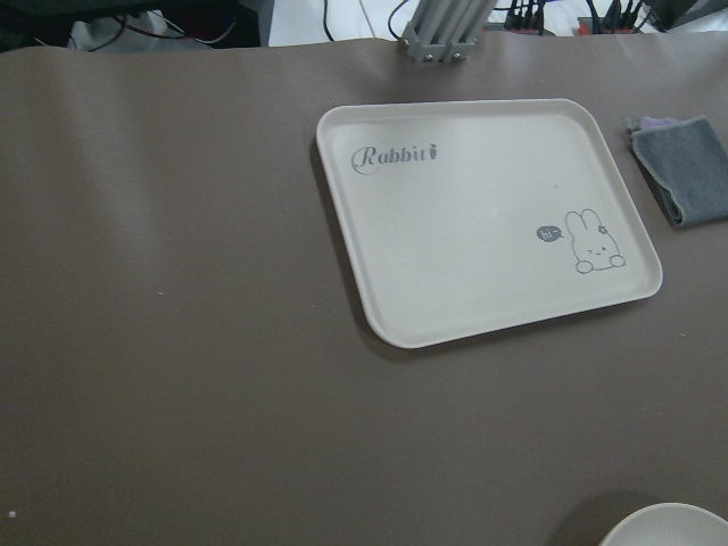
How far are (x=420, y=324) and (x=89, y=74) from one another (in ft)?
1.079

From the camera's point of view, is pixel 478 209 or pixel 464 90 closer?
pixel 478 209

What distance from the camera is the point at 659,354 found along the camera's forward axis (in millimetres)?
485

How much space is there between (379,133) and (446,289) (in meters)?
0.155

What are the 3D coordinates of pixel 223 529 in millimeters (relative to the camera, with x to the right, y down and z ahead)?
(-89, 161, 335)

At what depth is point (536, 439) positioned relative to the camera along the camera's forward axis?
1.375 ft

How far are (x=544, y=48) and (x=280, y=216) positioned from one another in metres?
0.377

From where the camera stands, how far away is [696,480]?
17.65 inches

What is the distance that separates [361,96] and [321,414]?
0.290m

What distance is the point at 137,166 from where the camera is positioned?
40.3 centimetres

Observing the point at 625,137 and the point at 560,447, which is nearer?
the point at 560,447

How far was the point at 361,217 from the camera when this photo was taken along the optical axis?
44.2cm

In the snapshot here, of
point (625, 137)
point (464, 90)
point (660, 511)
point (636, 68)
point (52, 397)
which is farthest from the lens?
point (636, 68)

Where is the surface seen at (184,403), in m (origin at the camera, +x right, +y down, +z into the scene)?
(-0.120, 0.085, 0.354)

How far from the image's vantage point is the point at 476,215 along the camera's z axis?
479 millimetres

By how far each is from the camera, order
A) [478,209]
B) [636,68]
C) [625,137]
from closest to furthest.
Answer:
1. [478,209]
2. [625,137]
3. [636,68]

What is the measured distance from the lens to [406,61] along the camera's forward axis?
521 millimetres

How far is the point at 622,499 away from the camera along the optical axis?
0.422m

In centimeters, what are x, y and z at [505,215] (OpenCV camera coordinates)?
(13.0, -5.6, 48.9)

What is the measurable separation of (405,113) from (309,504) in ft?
1.127

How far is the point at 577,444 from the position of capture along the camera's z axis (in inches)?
16.87

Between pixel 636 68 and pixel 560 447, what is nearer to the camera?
pixel 560 447

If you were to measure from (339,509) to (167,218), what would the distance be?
242 mm
